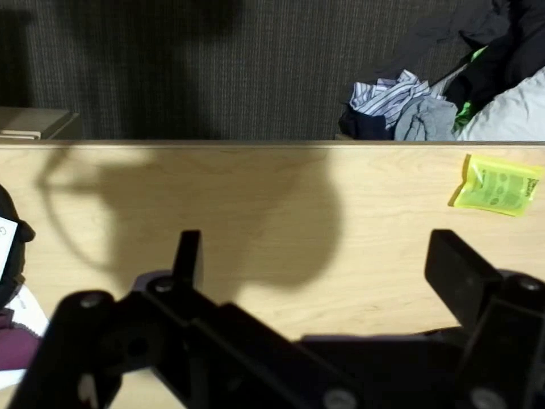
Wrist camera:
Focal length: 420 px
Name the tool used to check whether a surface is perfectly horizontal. A spirit level
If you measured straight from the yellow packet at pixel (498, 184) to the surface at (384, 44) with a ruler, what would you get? About 84.7 cm.
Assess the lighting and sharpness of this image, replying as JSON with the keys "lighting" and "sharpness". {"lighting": "bright overhead light casting soft shadows", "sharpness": "slightly soft"}
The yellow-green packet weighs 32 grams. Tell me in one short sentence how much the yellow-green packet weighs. The yellow-green packet weighs 32 grams.
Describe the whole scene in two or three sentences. A black gripper reaches over a light wooden surface with a small yellow-green packet near its right side. Beyond the surface is a dark grey carpet-like floor with a pile of clothes or fabric at the upper right. Shadows fall across the wood, and some dark and maroon items sit at the left edge.
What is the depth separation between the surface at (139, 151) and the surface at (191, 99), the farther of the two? About 75.8 cm.
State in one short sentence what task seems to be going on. A gripper appears to be positioned over a wooden surface, possibly to pick up a small packet.
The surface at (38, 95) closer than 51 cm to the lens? Nope.
